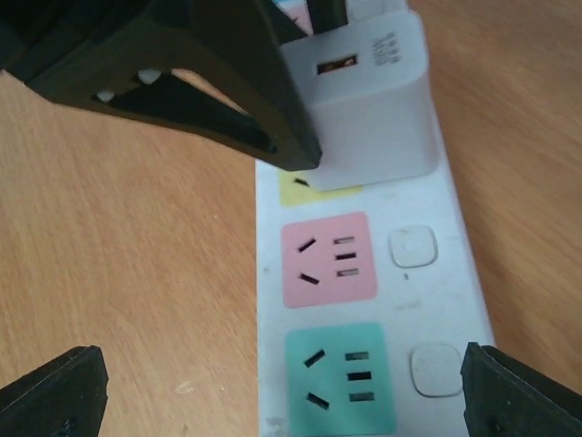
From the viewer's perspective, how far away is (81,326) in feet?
0.69

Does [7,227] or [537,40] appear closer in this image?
[537,40]

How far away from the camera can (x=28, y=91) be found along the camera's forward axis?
0.32 metres

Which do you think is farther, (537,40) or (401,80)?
(537,40)

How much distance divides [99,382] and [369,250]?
0.10 m

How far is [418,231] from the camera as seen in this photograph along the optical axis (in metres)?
0.15

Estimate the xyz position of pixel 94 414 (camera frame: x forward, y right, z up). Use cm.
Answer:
(8.8, -4.3, -4.3)

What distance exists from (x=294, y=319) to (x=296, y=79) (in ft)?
0.26

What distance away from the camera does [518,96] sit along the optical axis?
19.2 cm

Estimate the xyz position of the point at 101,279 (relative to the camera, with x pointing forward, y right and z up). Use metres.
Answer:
(0.219, -0.102, -0.033)

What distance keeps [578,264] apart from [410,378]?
0.269ft

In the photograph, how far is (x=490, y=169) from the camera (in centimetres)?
18.1

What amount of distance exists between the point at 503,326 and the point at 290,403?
0.274ft

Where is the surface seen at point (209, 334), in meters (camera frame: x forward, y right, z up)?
(0.187, -0.037, -0.053)

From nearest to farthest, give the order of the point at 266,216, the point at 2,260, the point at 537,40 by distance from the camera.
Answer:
the point at 266,216, the point at 537,40, the point at 2,260

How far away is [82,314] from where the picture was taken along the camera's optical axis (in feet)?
0.70

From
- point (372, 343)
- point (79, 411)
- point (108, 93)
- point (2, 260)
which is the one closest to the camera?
point (79, 411)

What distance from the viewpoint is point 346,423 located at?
0.13 metres

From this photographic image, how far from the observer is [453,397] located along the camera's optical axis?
0.399 feet

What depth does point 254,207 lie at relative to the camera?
20.9cm

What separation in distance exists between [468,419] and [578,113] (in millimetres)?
151

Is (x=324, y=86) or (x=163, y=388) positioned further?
(x=163, y=388)

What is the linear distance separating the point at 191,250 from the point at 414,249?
0.374ft
